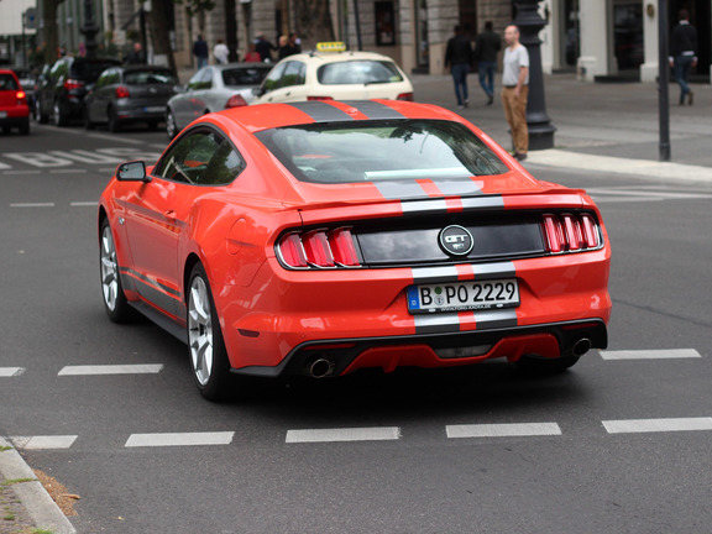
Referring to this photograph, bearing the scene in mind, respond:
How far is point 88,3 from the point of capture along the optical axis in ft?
154

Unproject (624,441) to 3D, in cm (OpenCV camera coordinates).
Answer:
(111, 72, 586)

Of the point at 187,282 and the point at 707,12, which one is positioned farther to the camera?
the point at 707,12

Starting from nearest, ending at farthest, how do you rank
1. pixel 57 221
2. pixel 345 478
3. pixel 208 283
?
pixel 345 478 → pixel 208 283 → pixel 57 221

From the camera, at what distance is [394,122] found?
7.28 meters

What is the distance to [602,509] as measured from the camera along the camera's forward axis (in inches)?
194

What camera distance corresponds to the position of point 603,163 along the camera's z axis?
19.3 m

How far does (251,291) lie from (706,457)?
202 centimetres

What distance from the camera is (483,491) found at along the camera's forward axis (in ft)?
17.1

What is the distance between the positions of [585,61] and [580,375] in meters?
33.7

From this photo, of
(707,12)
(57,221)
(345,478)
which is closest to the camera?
(345,478)

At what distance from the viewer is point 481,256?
614 centimetres

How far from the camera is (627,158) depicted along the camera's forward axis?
1997 centimetres

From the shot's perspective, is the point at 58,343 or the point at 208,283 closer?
the point at 208,283

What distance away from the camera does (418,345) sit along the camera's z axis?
6073 millimetres

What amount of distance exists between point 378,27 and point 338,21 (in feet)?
12.9

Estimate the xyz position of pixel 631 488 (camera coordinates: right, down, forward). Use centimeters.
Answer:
(100, 81, 518)

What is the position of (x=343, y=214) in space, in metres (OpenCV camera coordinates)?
(-0.05, -0.22, 6.00)

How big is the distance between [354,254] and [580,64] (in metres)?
35.0

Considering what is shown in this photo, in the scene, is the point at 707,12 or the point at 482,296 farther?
the point at 707,12

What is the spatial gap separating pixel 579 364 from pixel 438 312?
65.2 inches

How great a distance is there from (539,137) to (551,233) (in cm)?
1576

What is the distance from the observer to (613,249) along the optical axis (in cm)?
1173
